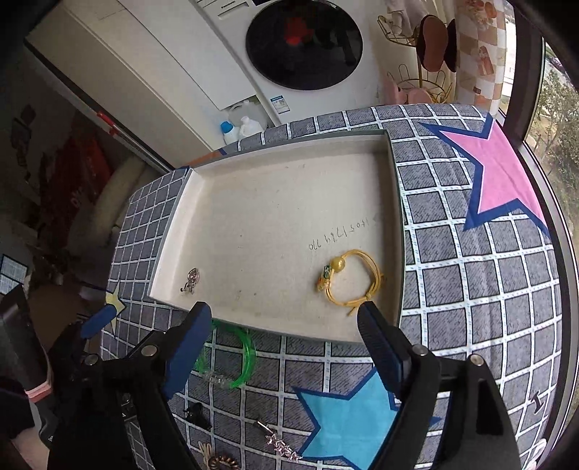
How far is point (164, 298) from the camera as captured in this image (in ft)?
0.90

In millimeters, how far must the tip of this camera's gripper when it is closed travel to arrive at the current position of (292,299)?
80

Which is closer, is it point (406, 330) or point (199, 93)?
point (406, 330)

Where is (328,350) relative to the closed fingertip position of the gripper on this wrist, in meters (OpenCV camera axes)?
(0.038, 0.055, 0.051)

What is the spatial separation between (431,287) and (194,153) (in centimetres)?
108.4

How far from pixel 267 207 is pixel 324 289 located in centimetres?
12.2

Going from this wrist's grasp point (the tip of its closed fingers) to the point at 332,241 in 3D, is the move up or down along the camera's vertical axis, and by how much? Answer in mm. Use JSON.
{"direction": "up", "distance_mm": 42}

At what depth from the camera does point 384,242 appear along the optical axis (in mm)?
190

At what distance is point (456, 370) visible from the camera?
55 millimetres

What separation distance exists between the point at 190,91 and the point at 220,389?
1.15 meters

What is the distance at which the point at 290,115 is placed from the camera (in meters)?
1.05

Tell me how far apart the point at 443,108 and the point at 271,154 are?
262mm

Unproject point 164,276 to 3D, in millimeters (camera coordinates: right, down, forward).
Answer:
(-166, 41, 279)

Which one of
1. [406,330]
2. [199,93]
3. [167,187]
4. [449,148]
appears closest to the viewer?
[406,330]

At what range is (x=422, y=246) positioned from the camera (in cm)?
17.7

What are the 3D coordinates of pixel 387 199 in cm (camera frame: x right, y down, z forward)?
(10.4, -4.8, 20.4)

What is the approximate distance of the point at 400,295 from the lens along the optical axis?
143 mm

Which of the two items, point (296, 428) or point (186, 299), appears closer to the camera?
point (296, 428)

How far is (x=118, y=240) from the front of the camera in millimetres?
425

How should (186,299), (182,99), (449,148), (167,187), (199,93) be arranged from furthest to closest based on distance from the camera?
(199,93) > (182,99) > (167,187) > (186,299) > (449,148)

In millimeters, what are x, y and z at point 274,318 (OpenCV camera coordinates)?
(-9, 70, 209)

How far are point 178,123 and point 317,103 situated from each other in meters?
0.68

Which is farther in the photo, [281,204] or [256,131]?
[256,131]

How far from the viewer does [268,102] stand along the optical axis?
38.34 inches

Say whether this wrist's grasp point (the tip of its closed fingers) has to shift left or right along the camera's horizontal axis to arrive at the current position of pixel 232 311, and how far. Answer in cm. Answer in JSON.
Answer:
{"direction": "left", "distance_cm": 5.7}

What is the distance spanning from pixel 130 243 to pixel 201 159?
234 millimetres

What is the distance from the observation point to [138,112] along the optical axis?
655 millimetres
